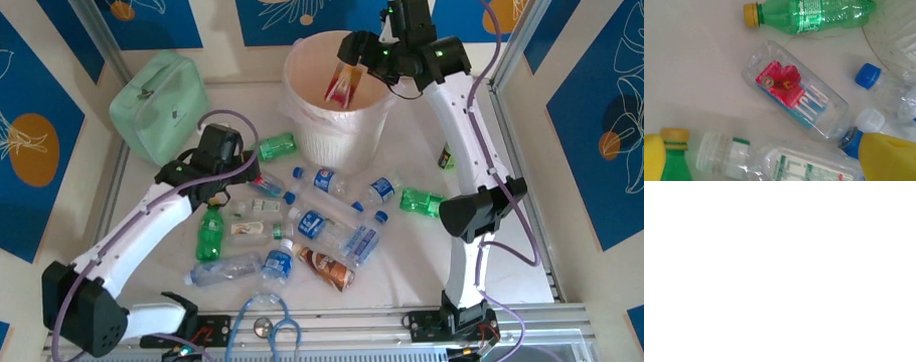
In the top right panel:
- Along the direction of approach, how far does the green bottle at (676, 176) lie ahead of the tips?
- 0.074 m ahead.
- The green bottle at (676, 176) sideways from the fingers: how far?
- It's 0.080 m left.
